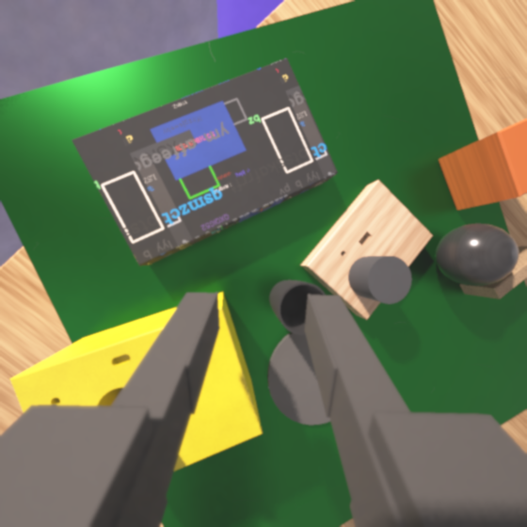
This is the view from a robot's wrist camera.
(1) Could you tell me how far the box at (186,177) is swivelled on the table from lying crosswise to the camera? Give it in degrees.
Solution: 26 degrees
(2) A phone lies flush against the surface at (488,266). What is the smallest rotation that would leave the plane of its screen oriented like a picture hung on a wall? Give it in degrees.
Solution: 54 degrees
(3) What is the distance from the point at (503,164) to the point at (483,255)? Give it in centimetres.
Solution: 7.0 centimeters
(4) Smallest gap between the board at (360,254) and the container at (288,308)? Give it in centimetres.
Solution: 1.2 centimeters
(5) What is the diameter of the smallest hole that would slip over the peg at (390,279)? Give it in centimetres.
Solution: 3.4 centimeters
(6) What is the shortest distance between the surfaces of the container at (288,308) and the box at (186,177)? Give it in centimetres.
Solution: 5.8 centimeters
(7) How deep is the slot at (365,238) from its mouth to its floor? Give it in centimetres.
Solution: 0.9 centimeters
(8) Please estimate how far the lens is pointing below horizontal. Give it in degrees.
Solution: 81 degrees
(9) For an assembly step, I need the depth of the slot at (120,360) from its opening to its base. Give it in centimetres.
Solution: 0.5 centimeters
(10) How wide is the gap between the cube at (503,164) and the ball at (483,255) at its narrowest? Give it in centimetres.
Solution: 1.8 centimeters
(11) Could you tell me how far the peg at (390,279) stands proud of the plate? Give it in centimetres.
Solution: 2.7 centimeters
